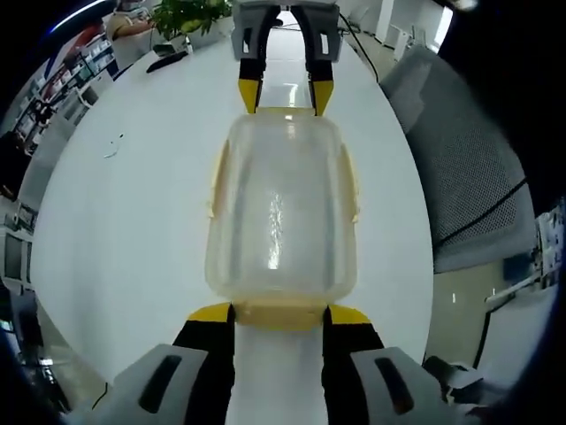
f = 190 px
larger camera distance the spot at (284, 101) or the round white table at (133, 195) = The spot at (284, 101)
3D dist the round white table at (133, 195) to the spot at (255, 58) = 25.2 centimeters
measured depth of the spot at (255, 58) = 12.1 centimeters
greater camera distance (the spot at (240, 355), the spot at (180, 87)) = The spot at (180, 87)
distance from camera to the spot at (208, 235) = 19.8 centimeters
the spot at (284, 77) depth estimate = 30.9 centimeters
Euclidean distance the spot at (284, 101) to the spot at (208, 235) = 25.0 centimeters
the spot at (150, 120) depth estimate = 28.0 centimeters
